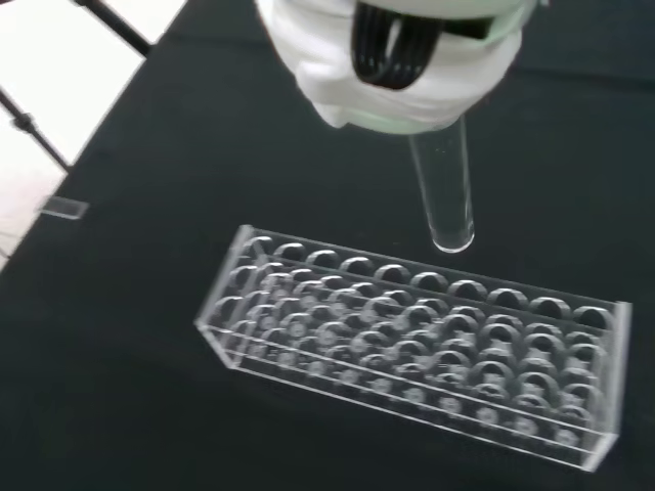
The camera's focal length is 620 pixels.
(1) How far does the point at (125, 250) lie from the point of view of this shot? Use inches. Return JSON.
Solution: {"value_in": 21}
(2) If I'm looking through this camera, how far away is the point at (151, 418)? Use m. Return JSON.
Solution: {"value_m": 0.45}
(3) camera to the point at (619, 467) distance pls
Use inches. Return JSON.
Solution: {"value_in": 15}
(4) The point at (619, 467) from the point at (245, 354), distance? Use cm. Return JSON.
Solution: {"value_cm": 26}
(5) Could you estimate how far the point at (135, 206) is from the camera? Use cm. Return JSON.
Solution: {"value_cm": 57}
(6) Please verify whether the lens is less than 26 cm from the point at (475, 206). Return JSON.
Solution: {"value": false}
